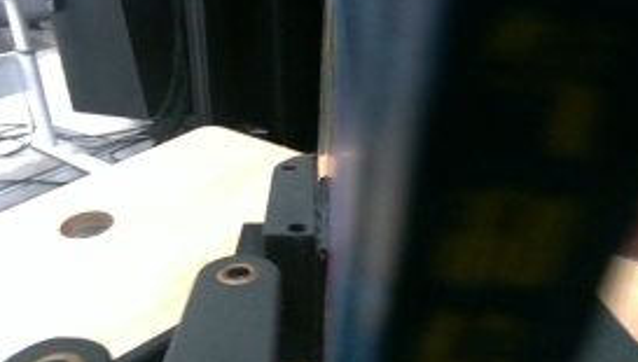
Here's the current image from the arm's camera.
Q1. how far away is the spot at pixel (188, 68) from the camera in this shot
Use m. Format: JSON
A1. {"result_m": 1.7}

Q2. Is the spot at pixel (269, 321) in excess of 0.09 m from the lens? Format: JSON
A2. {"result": false}

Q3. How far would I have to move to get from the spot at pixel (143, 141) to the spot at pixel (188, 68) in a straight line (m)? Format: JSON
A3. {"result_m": 0.5}

